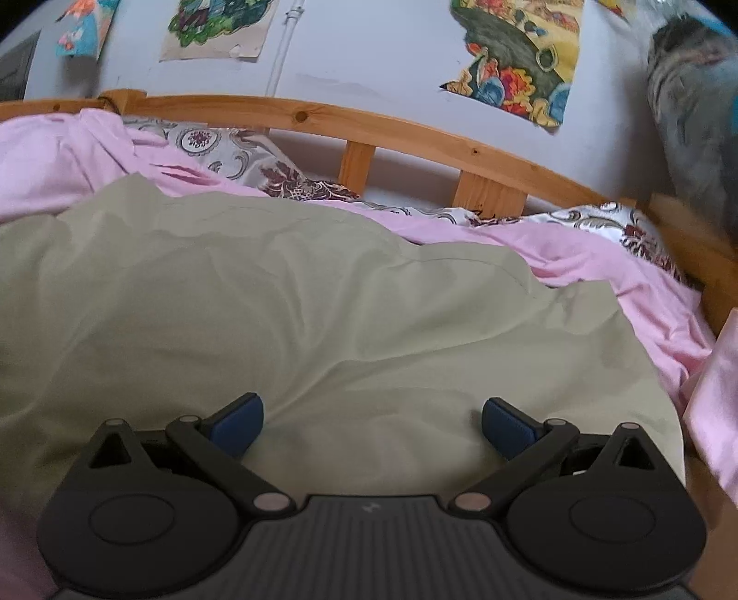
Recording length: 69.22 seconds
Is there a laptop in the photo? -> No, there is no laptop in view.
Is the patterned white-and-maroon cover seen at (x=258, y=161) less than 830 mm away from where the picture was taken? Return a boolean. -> True
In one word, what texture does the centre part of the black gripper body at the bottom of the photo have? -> Ribbed
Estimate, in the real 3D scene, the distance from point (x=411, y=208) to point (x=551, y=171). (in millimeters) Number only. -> 245
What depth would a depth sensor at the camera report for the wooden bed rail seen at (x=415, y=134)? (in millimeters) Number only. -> 456
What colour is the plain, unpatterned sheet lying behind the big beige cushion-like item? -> Light pink
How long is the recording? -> The recording is 69.22 seconds long.
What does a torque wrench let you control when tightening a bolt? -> It lets you control how much torque is applied to the bolt.
